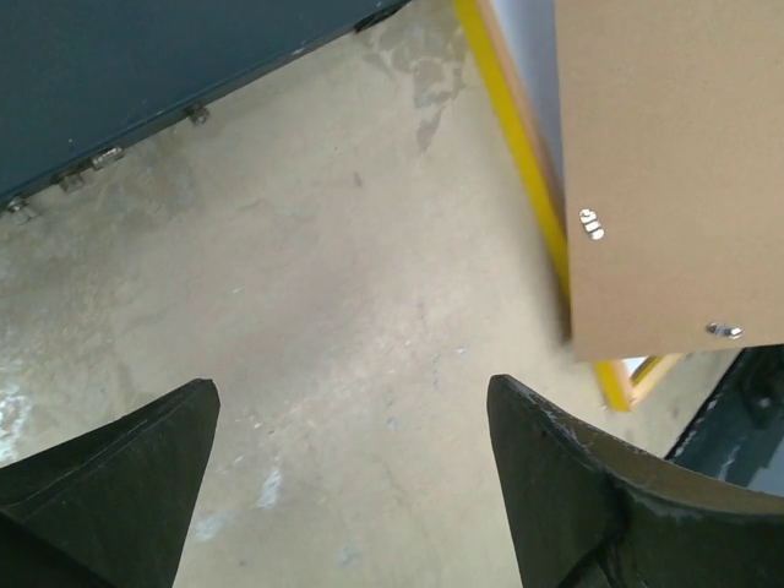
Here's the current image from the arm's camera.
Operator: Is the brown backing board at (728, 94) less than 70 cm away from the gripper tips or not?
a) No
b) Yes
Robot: b)
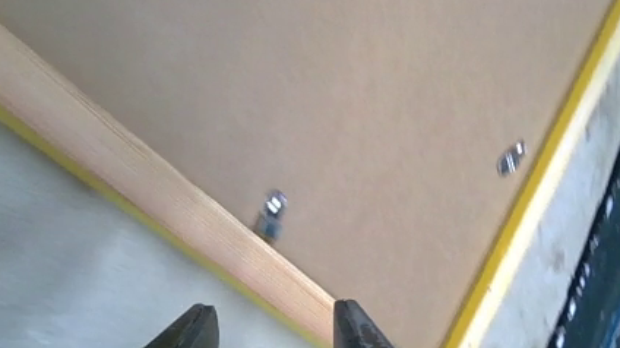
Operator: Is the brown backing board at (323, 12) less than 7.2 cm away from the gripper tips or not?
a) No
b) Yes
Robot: a)
